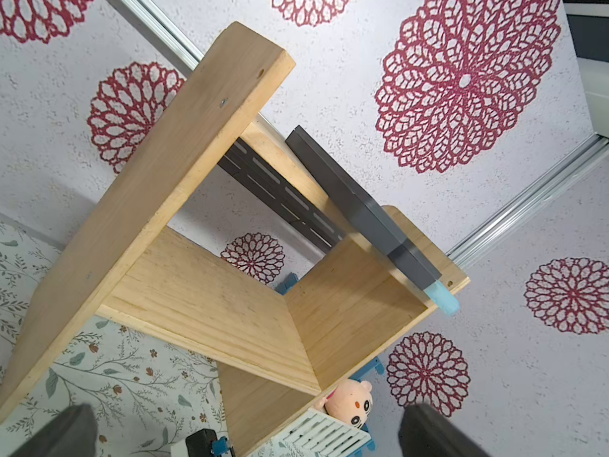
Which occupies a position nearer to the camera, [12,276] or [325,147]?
[12,276]

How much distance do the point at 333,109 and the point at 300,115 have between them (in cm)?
6.5

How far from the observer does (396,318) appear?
20.23 inches

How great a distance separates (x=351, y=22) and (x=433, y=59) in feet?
0.606

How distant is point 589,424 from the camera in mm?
723

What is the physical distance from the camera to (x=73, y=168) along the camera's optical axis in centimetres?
55.5

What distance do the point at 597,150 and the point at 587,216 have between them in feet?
0.505

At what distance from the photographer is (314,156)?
36.8cm

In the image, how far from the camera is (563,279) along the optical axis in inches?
33.71

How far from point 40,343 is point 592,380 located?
96.6cm

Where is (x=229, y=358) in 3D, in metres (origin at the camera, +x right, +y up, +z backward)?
(-0.099, -0.157, -0.418)

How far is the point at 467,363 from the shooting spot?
2.906 feet

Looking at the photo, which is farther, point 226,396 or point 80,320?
point 226,396

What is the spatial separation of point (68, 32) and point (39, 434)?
0.589 metres

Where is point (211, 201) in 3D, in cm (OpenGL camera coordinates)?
(-20.3, 5.3, -68.8)

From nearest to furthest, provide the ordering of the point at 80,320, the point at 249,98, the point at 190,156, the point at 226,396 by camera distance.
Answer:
the point at 249,98, the point at 190,156, the point at 80,320, the point at 226,396

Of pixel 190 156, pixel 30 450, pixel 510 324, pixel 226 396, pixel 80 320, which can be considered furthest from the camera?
pixel 510 324

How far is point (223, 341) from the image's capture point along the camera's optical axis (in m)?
0.423

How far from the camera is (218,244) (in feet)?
2.445

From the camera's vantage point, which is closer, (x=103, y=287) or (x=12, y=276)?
(x=103, y=287)

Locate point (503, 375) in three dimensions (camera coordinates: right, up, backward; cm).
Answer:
(44.6, -31.7, -83.3)

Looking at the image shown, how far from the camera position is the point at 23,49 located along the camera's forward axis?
44.9cm

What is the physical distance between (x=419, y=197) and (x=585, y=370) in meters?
0.457
